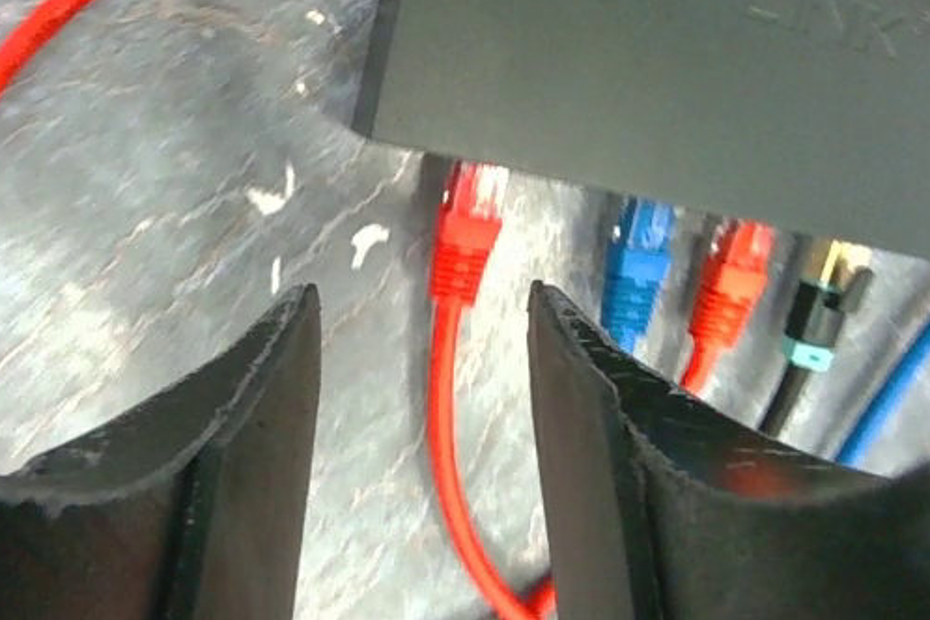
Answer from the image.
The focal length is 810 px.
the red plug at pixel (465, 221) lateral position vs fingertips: right: 0.3 inches
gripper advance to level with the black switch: 2.4 inches
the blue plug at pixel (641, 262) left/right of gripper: right
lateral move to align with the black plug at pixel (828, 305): right: 4.0 inches
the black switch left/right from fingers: right: 2.1 inches
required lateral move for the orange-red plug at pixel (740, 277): right
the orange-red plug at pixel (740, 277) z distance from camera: 7.8 inches
